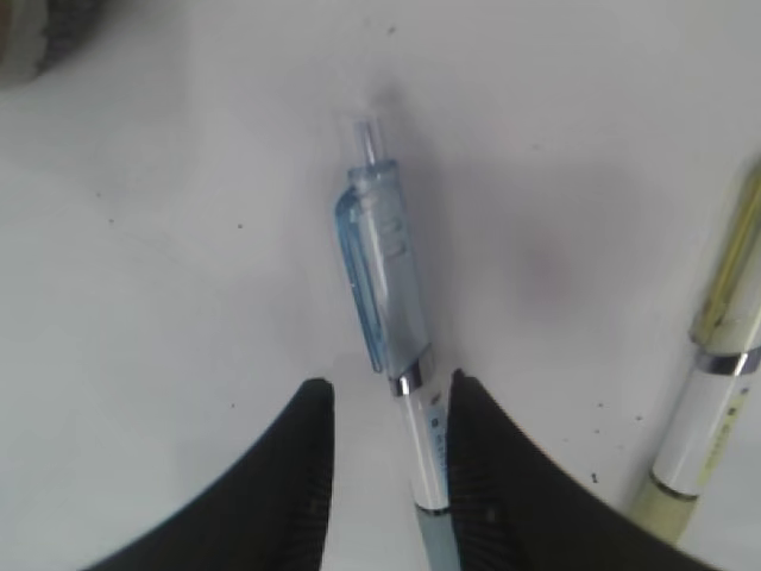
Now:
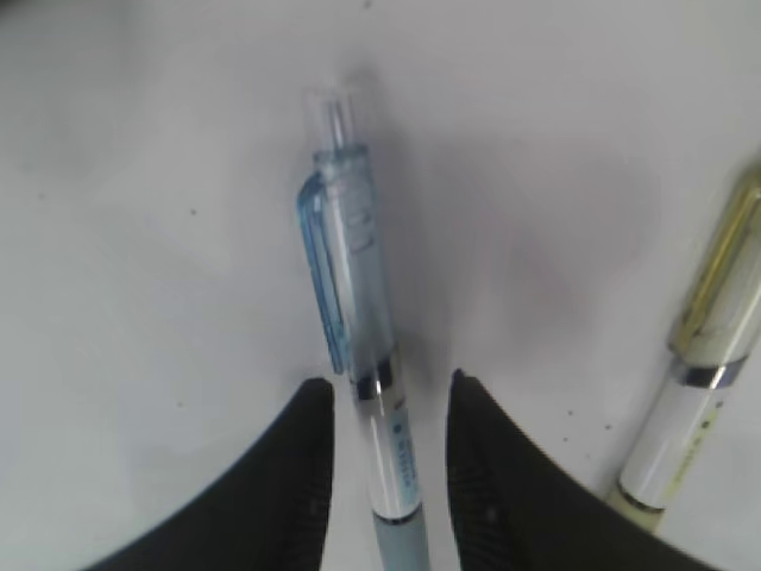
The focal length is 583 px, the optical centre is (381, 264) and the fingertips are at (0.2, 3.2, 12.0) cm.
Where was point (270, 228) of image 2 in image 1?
[311, 240]
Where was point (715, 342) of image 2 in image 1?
[736, 330]
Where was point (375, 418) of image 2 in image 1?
[413, 412]
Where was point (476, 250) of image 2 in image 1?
[500, 254]
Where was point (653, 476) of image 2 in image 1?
[684, 464]
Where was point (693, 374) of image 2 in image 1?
[717, 362]
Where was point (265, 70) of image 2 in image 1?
[303, 98]
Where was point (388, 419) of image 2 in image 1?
[425, 413]
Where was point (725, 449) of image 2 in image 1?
[756, 436]
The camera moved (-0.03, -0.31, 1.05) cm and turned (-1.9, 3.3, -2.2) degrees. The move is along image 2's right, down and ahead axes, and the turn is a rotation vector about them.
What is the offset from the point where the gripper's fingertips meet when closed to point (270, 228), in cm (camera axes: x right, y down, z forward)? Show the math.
Same point in image 1: (311, 240)
Lens distortion: small
Without the rotation = (311, 240) rotated by (1.9, -3.3, 2.2) degrees = (278, 217)
Shift in y = 217 - 228 = -11 px
Pixels from centre = 217 - 264 = -47 px
Depth = (focal length * move down - pixels from centre * move ahead) / shift = (583 * (-0.31) - (-47) * 1.05) / (-11) = (-180.73 - (-49.35)) / (-11) = -131.38 / (-11) = 11.9 cm
Right of the camera = (x - centre x) * depth / focal length = (270 - 381) * 11.9 / 583 = -2.3 cm
Down from the camera = (y - centre y) * depth / focal length = (228 - 264) * 11.9 / 583 = -0.7 cm
From the fingertips = (right, down, depth) - fingertips = (-2.3, -0.7, 11.9) - (0.2, 3.2, 12.0) = (-2.5, -3.9, -0.1) cm
Between the fingers? no
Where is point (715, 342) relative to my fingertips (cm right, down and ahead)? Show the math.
Same point in image 1: (736, 330)
Lens distortion: small
Without the rotation = (736, 330) rotated by (1.9, -3.3, 2.2) degrees = (688, 321)
Shift in x = 688 - 715 = -27 px
Pixels from centre = 688 - 381 = 307 px
Depth = (focal length * move right - pixels from centre * move ahead) / shift = (583 * (-0.03) - 307 * 1.05) / (-27) = (-17.49 - 322.35) / (-27) = -339.84 / (-27) = 12.6 cm
Right of the camera = (x - centre x) * depth / focal length = (715 - 381) * 12.6 / 583 = 7.2 cm
Down from the camera = (y - centre y) * depth / focal length = (342 - 264) * 12.6 / 583 = 1.7 cm
From the fingertips = (right, down, depth) - fingertips = (7.2, 1.7, 12.6) - (0.2, 3.2, 12.0) = (7.0, -1.5, 0.6) cm
Between the fingers? no
